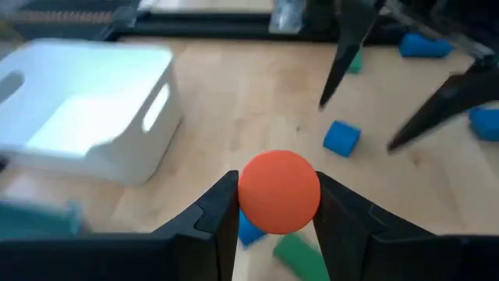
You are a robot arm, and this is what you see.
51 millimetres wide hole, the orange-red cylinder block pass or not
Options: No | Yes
Yes
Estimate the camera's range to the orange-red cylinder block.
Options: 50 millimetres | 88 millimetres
88 millimetres
